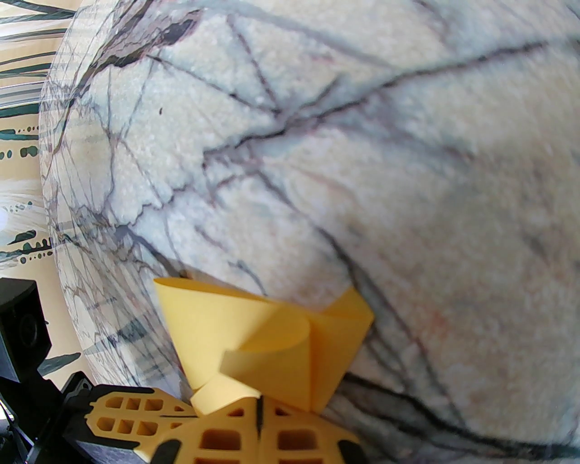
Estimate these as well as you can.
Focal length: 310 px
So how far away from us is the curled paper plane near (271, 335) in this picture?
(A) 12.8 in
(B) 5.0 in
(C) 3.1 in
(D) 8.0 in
(C) 3.1 in
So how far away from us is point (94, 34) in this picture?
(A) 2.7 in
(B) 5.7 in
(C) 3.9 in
(B) 5.7 in
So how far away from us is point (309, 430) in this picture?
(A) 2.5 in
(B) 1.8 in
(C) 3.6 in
(A) 2.5 in
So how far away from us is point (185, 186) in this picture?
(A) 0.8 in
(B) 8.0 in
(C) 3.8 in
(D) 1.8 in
(C) 3.8 in
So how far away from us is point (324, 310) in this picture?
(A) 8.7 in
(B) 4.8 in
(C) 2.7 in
(C) 2.7 in
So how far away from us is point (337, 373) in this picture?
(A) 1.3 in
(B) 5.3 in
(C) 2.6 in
(C) 2.6 in
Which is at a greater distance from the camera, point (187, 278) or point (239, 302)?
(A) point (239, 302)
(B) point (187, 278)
(B) point (187, 278)
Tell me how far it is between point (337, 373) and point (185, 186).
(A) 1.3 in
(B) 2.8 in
(B) 2.8 in
